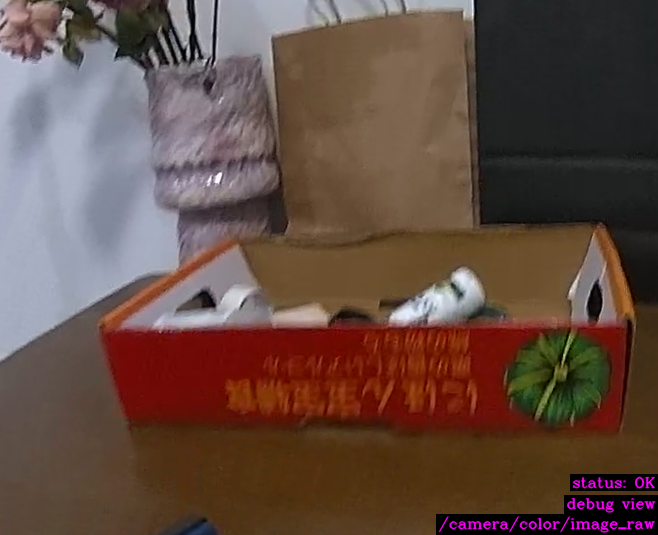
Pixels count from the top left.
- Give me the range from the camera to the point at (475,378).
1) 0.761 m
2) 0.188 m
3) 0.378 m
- 3)
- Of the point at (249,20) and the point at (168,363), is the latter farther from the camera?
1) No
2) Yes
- 1)
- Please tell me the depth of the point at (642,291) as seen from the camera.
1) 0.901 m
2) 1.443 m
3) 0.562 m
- 3)
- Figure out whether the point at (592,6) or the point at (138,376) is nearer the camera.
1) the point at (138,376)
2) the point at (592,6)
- 1)
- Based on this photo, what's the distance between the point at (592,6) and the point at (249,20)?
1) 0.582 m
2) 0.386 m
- 2)
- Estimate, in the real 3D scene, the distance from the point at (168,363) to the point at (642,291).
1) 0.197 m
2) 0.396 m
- 2)
